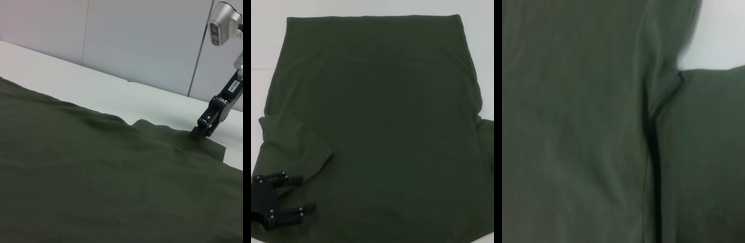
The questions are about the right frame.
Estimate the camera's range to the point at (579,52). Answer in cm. 30.0 centimeters
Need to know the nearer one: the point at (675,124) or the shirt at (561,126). The point at (675,124)
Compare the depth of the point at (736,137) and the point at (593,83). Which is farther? The point at (593,83)
